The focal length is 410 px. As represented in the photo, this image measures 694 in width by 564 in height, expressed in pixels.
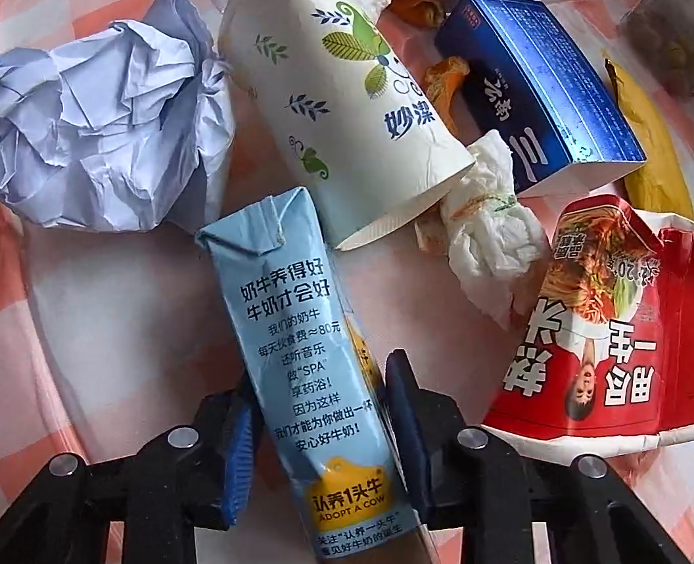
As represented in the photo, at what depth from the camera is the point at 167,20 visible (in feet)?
0.336

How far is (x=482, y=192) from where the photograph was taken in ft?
0.446

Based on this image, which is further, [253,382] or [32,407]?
[32,407]

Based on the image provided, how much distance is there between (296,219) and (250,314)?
2.5cm

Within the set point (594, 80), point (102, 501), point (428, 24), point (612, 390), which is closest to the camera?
point (102, 501)

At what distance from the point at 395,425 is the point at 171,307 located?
9.1 cm

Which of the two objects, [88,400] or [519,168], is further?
[519,168]

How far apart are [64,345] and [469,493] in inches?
5.70

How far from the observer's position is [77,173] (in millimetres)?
101

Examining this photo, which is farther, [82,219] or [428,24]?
[428,24]

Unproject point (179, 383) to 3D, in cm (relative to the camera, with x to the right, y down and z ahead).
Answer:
(-5.9, 3.6, 13.2)

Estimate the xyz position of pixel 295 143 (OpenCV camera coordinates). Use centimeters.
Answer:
(-1.4, -3.8, 10.7)

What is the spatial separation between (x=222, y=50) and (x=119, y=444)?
0.140 meters

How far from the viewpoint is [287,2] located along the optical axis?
3.65 inches

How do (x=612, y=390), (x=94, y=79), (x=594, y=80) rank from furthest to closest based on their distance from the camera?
1. (x=594, y=80)
2. (x=612, y=390)
3. (x=94, y=79)

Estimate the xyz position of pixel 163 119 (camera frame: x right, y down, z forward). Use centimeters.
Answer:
(-5.8, -5.1, 11.2)

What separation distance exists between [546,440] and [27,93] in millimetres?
175

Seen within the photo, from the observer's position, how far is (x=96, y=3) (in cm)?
17.4

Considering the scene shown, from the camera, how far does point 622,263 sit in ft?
0.394

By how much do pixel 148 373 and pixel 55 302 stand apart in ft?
0.164

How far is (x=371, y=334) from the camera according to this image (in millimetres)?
148

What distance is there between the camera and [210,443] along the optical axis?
0.078m

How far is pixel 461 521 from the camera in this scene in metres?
0.068
